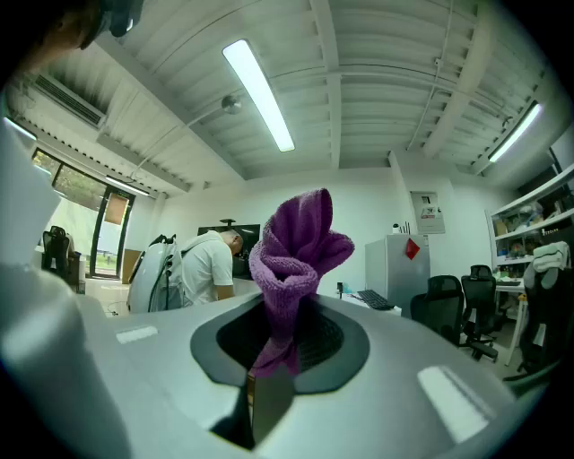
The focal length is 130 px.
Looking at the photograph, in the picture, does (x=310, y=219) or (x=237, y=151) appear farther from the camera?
(x=237, y=151)

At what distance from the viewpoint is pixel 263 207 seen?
210.4 cm

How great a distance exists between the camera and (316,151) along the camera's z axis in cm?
183.8

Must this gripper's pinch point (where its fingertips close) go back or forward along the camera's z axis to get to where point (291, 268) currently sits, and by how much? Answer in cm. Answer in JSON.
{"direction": "back", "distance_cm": 2.6}

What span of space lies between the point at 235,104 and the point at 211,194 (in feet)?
6.772

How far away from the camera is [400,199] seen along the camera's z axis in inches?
59.20

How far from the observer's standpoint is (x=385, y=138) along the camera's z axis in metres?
1.389

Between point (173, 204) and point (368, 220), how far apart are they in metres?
4.318

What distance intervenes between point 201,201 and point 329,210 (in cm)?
314.0

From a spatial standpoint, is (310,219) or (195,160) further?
(195,160)

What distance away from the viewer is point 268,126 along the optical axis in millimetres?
1086

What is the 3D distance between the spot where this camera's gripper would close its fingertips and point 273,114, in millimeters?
1327

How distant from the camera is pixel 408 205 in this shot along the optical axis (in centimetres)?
132.7

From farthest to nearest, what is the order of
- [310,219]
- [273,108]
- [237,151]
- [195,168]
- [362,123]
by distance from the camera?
[195,168] → [237,151] → [362,123] → [273,108] → [310,219]

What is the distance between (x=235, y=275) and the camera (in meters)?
1.608

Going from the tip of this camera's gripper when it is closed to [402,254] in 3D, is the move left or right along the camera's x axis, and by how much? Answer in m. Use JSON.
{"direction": "right", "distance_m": 1.016}

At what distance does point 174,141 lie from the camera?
147.9cm

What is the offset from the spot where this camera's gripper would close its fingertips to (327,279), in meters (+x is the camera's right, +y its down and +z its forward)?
(0.519, 0.613, 1.482)

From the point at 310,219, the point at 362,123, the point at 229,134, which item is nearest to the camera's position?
the point at 310,219

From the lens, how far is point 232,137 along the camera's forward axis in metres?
1.592

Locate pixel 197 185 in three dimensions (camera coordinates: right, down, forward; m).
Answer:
(-2.087, -0.963, 2.757)

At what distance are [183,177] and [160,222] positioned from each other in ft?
5.539

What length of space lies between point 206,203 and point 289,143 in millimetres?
2094

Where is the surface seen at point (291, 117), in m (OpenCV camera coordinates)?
(0.058, -1.253, 1.314)

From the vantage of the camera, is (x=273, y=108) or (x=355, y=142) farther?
(x=355, y=142)

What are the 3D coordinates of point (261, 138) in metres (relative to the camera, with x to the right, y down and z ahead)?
(-0.347, -1.197, 1.637)

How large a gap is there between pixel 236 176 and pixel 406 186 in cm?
262.1
